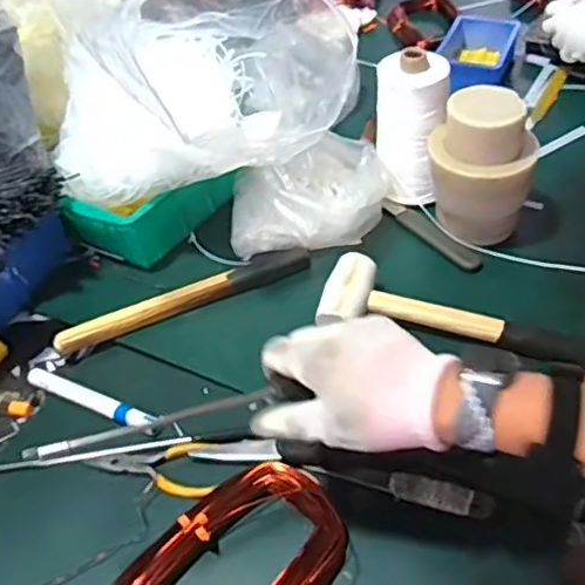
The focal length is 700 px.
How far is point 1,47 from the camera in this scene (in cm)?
75.4

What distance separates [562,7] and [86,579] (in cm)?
90.5

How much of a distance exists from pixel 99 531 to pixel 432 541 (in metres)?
0.269

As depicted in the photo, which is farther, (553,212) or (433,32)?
(433,32)

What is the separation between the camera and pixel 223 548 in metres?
0.556

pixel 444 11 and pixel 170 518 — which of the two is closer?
pixel 170 518

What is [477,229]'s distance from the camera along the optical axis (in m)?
0.730

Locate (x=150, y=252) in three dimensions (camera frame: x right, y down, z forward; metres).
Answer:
(-0.152, -0.045, 0.778)

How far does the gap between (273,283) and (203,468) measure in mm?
222

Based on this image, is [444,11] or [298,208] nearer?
[298,208]

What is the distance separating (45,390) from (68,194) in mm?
217

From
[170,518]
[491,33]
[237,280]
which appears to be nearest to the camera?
[170,518]

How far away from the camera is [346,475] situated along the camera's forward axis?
577mm

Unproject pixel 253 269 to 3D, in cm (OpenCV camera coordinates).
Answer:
(-3.9, -2.6, 74.4)

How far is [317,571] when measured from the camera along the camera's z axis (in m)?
0.530

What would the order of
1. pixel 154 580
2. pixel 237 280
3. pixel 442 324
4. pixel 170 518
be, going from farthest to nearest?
pixel 237 280 > pixel 442 324 > pixel 170 518 > pixel 154 580

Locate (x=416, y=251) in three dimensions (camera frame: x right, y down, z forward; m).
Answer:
(0.140, -0.046, 0.764)

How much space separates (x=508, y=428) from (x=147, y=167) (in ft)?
1.524

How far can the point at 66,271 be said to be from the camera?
0.815 meters

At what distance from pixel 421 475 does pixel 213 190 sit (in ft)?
1.456

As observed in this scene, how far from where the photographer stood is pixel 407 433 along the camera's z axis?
43.9 cm

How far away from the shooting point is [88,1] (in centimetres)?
95.4

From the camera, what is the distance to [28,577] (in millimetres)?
579
